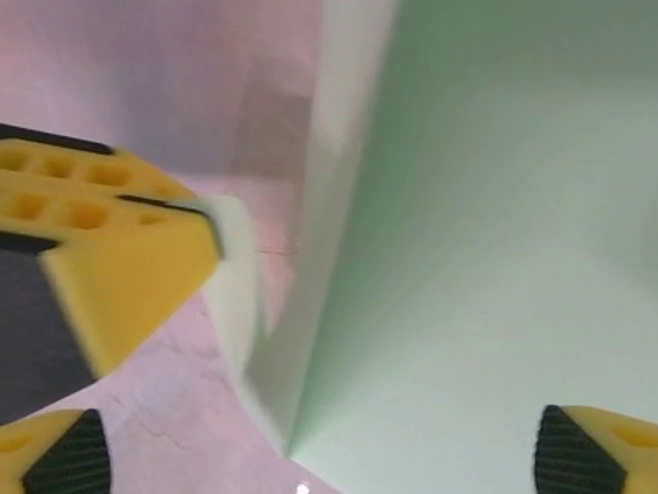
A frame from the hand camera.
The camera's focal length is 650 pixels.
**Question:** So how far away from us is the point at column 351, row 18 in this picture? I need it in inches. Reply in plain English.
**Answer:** From the lens, the point at column 351, row 18 is about 5.6 inches away.

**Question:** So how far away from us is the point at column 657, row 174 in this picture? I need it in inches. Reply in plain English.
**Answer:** From the lens, the point at column 657, row 174 is about 4.2 inches away.

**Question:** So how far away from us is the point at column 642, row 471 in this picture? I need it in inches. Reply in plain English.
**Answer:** From the lens, the point at column 642, row 471 is about 2.8 inches away.

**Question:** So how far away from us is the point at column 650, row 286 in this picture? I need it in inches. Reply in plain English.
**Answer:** From the lens, the point at column 650, row 286 is about 4.4 inches away.

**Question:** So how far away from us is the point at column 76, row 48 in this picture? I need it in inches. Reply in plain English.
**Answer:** From the lens, the point at column 76, row 48 is about 9.4 inches away.

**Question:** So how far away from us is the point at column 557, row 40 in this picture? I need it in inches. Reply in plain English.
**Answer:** From the lens, the point at column 557, row 40 is about 4.4 inches away.

